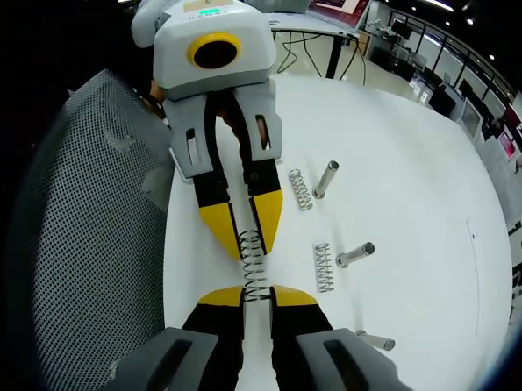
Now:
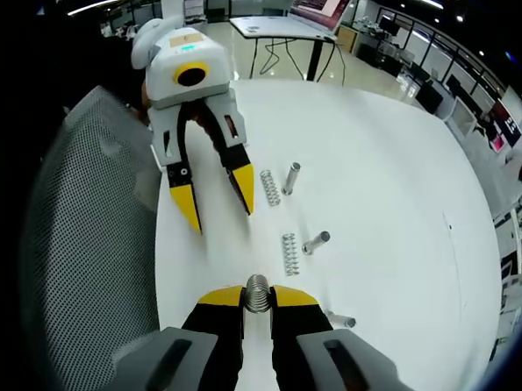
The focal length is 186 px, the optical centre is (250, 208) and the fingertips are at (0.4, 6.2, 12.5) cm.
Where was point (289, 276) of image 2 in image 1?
[322, 292]
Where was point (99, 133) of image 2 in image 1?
[103, 120]
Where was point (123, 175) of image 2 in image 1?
[129, 169]
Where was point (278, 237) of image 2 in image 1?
[310, 247]
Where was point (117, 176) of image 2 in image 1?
[121, 170]
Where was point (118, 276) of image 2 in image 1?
[121, 279]
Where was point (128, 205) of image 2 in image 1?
[136, 203]
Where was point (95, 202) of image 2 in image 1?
[96, 197]
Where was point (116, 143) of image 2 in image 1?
[122, 132]
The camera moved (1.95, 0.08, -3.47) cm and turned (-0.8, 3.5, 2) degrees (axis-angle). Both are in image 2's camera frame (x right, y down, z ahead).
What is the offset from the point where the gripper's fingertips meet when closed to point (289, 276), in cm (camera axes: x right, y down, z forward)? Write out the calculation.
In image 1: (322, 292)
Lens distortion: too large to triangulate
Depth: about 21.0 cm
Right of the camera: about 4.7 cm
Down from the camera: about 8.2 cm
Offset = (right, down, depth) - fingertips = (4.7, 8.2, 21.0) - (0.4, 6.2, 12.5) = (4.3, 2.0, 8.5) cm
Would closing now pinch that exact spot? no
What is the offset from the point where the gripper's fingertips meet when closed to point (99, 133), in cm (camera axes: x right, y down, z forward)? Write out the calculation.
In image 1: (103, 120)
Lens distortion: too large to triangulate
Depth: about 17.6 cm
Right of the camera: about -20.5 cm
Down from the camera: about -10.1 cm
Offset = (right, down, depth) - fingertips = (-20.5, -10.1, 17.6) - (0.4, 6.2, 12.5) = (-20.9, -16.3, 5.1) cm
Would closing now pinch that exact spot? no
